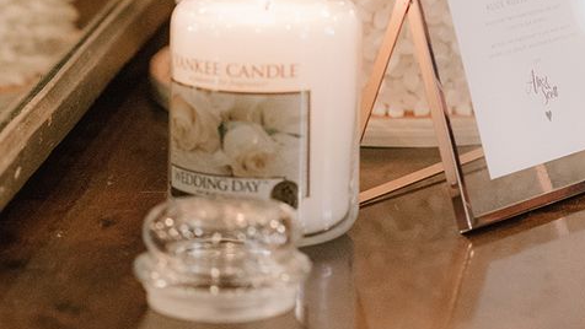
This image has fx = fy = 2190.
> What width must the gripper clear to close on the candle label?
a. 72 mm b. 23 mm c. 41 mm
a
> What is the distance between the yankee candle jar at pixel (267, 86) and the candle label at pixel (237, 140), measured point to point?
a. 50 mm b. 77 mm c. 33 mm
c
